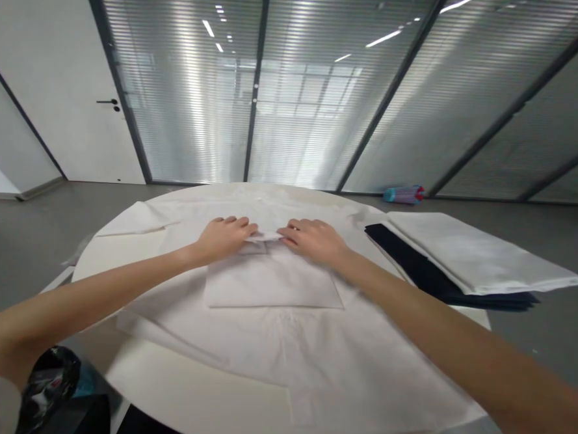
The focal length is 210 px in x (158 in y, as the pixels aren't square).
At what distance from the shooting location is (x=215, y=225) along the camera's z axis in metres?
0.342

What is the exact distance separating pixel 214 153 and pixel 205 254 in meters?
4.821

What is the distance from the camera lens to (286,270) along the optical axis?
0.382 meters

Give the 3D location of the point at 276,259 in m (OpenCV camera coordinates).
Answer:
(-0.028, 0.111, 0.407)

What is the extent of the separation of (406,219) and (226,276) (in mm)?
391

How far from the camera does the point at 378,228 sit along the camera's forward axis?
53.2 cm

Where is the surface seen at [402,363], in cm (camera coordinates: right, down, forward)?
(14.1, 25.4, 30.4)

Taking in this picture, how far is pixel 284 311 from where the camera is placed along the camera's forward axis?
1.057ft

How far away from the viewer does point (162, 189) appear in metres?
2.090

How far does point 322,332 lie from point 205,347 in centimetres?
16.7

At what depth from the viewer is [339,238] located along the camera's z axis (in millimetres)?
374

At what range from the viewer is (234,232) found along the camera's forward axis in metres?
0.337

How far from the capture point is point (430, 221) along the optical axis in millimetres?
482

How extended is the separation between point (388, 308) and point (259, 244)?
23.9cm

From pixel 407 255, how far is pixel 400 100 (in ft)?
8.610

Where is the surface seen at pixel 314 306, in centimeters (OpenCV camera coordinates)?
(3.7, 18.8, 33.9)

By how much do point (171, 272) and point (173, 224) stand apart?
0.822 feet

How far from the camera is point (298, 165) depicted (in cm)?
559.0
